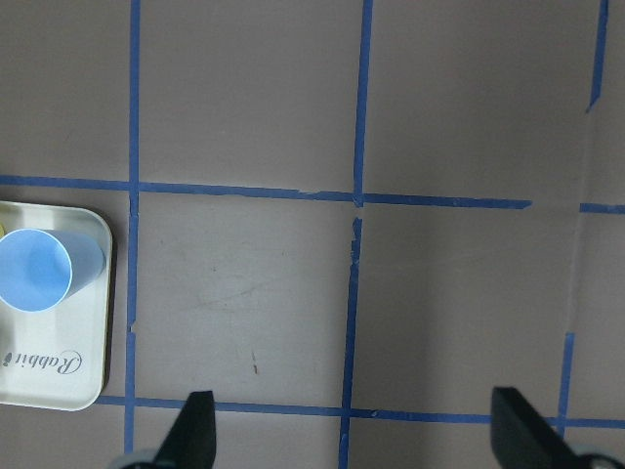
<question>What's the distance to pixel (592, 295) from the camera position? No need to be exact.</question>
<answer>about 49 centimeters</answer>
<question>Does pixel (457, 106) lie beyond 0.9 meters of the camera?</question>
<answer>nope</answer>
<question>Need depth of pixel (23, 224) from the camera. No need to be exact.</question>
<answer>about 48 centimeters</answer>
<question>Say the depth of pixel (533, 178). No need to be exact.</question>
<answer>about 48 centimeters</answer>
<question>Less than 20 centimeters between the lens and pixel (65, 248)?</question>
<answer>nope</answer>
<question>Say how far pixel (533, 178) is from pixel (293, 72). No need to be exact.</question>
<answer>about 28 centimeters</answer>
